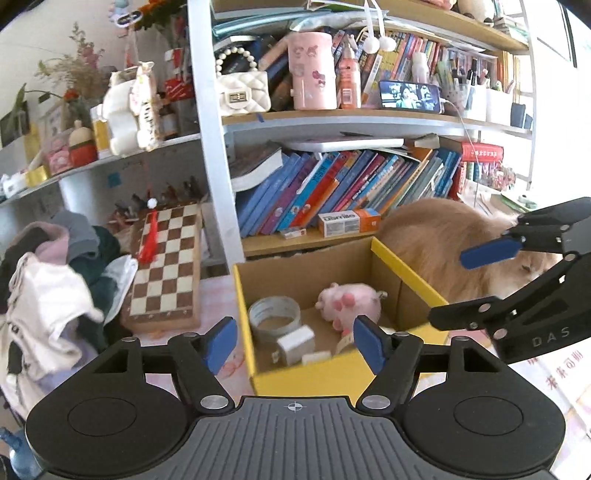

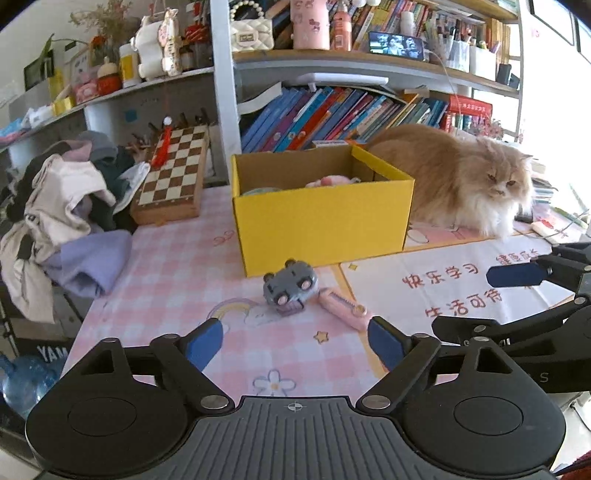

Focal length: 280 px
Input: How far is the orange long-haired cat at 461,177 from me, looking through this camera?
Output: 43.2 cm
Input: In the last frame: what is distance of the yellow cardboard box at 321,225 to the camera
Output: 34.0 cm
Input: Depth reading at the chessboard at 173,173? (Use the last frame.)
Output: 52.4 cm
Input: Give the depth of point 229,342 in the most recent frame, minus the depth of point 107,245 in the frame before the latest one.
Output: -21.7 cm
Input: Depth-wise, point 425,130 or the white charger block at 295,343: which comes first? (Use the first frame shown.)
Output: the white charger block at 295,343
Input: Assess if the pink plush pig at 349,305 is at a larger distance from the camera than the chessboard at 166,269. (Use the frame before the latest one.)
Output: no
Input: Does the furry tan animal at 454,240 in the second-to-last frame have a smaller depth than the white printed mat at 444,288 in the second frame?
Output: no
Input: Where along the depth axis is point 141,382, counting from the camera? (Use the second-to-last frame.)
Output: 6.2 cm
